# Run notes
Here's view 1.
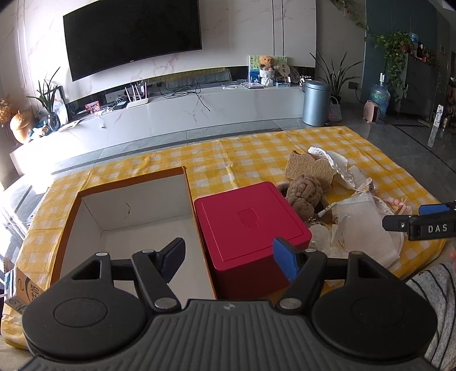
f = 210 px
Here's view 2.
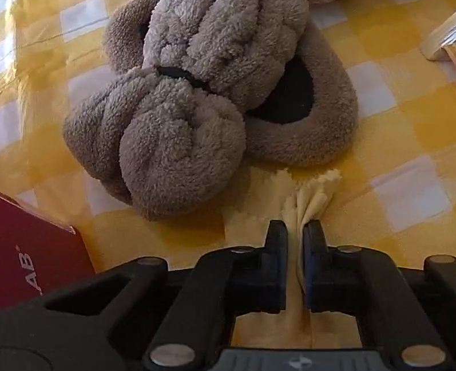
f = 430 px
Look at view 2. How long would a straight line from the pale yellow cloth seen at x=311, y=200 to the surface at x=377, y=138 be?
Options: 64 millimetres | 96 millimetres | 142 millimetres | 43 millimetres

43 millimetres

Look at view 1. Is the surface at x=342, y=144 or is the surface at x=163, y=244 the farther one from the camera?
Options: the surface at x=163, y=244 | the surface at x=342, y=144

the surface at x=342, y=144

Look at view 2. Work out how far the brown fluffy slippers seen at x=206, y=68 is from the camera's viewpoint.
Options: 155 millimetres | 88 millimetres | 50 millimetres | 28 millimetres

155 millimetres

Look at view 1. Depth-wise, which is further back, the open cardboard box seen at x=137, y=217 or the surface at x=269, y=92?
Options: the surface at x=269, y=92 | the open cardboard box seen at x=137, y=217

the surface at x=269, y=92

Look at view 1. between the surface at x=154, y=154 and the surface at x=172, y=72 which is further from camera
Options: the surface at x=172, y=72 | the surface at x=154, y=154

the surface at x=172, y=72

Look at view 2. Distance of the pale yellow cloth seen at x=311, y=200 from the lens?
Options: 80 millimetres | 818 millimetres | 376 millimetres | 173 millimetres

173 millimetres

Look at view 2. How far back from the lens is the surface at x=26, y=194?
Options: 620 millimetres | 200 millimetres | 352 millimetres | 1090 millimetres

200 millimetres

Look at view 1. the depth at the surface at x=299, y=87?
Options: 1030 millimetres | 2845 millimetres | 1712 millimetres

1712 millimetres

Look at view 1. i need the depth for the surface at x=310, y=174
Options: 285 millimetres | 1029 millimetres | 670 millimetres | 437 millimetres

437 millimetres

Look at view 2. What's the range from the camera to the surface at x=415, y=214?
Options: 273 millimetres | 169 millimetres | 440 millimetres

169 millimetres

